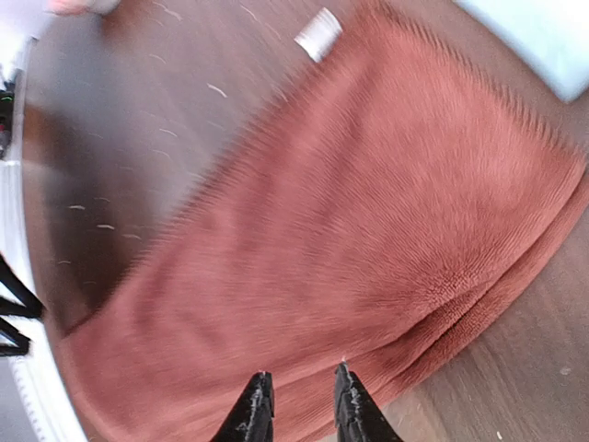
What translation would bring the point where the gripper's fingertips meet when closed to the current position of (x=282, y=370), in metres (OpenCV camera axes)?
(-0.011, 0.026, 0.062)

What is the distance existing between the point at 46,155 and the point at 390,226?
0.36 m

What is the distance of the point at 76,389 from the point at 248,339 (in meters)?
0.20

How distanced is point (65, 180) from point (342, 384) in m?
0.30

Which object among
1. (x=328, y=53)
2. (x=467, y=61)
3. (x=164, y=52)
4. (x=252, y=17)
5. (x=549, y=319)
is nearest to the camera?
(x=549, y=319)

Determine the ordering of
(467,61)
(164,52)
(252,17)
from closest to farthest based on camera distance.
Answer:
(467,61) < (252,17) < (164,52)

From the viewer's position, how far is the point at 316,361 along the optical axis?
0.491 feet

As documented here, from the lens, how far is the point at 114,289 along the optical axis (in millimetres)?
201

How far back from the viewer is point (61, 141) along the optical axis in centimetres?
26.2

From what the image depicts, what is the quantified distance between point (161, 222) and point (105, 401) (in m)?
0.16

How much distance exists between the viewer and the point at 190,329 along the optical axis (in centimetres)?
17.5

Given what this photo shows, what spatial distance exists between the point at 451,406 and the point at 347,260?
0.10 m

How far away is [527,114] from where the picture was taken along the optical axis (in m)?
0.13

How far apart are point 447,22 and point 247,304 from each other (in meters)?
0.21

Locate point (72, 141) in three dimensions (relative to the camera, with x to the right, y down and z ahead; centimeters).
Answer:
(-23.1, -7.9, 25.3)

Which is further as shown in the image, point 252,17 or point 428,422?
point 252,17

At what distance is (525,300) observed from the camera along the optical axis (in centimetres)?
12.2

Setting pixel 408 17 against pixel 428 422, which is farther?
pixel 408 17

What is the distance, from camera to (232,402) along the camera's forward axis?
0.16 m

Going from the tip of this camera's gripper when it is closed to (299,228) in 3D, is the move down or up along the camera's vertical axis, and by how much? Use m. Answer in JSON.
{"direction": "up", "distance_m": 0.049}

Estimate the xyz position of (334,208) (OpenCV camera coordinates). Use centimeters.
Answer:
(1.8, -0.5, 16.0)

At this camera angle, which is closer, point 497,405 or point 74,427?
point 497,405

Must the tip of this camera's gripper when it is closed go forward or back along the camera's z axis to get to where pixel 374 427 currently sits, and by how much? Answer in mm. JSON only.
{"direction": "back", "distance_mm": 32}

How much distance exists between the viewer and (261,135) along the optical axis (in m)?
0.18

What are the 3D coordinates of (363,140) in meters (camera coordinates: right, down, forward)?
(0.034, -0.042, 0.160)

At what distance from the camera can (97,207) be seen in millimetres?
220

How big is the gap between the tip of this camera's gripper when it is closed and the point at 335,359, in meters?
0.06
